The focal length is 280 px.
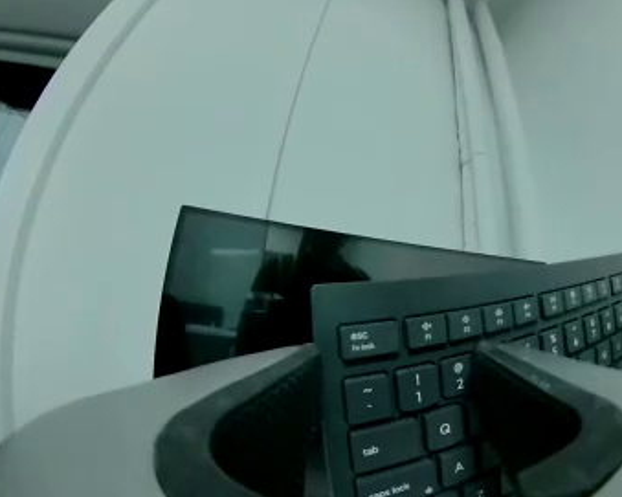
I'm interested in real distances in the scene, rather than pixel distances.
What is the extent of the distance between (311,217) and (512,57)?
1.46m

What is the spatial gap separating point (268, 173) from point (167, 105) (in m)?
0.27

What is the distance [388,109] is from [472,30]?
37.18 inches

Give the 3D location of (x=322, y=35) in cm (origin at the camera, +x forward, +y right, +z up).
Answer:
(69.0, -0.3, 62.2)

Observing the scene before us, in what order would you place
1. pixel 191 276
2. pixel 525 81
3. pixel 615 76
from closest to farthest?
pixel 191 276 → pixel 615 76 → pixel 525 81

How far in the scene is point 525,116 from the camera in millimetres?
916

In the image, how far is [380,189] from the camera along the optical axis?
649 mm

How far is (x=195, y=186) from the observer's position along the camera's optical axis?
1.795 feet

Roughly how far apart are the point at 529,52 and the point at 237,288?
64.16 inches

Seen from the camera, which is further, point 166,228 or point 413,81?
point 413,81

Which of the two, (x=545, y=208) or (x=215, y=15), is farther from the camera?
(x=545, y=208)

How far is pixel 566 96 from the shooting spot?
27.76 inches

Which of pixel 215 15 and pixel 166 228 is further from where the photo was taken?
pixel 215 15

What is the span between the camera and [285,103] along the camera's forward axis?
0.62 meters

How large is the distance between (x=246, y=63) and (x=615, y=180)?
1185mm

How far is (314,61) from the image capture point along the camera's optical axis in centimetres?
66.7

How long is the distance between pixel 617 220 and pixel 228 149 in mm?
1139

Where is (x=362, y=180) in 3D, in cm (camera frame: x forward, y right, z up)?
(64.1, 11.9, 16.3)

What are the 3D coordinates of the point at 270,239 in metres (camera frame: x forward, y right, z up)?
(0.332, -0.047, 0.010)

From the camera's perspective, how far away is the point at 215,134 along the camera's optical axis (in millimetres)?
573

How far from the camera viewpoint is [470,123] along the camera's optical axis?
671mm

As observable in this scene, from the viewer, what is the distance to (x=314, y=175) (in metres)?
0.61

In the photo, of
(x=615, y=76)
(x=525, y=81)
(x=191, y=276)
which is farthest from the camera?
(x=525, y=81)
